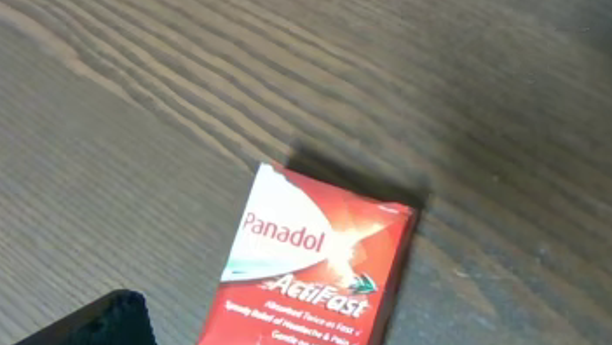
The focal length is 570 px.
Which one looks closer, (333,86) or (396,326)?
(396,326)

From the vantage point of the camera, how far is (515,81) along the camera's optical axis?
0.272 metres

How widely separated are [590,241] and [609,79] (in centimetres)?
8.3

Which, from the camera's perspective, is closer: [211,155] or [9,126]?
[211,155]

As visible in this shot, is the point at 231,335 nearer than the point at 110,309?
No

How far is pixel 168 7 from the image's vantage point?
0.330 m

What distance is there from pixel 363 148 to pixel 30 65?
19.6 centimetres

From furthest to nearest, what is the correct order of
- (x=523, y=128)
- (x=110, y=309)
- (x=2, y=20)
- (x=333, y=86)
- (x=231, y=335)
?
1. (x=2, y=20)
2. (x=333, y=86)
3. (x=523, y=128)
4. (x=231, y=335)
5. (x=110, y=309)

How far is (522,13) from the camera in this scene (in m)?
0.279

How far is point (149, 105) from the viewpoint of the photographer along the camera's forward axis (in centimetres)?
31.8

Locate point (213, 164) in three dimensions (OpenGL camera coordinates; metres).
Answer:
(-0.045, 0.005, -0.301)

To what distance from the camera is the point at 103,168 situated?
0.315 meters

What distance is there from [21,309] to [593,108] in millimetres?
296

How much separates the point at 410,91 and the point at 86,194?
0.570ft

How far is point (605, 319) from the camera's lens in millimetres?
239

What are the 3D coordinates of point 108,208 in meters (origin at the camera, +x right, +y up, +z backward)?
(-0.097, -0.017, -0.309)

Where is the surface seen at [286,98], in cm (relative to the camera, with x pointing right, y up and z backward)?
(-0.9, 3.9, -30.0)

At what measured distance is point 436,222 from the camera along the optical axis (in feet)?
0.875

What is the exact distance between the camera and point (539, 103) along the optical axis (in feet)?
0.875

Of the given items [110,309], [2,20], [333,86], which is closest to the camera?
[110,309]

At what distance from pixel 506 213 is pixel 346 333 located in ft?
0.306

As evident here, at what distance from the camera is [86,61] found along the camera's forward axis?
33.4cm

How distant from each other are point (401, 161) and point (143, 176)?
0.132m
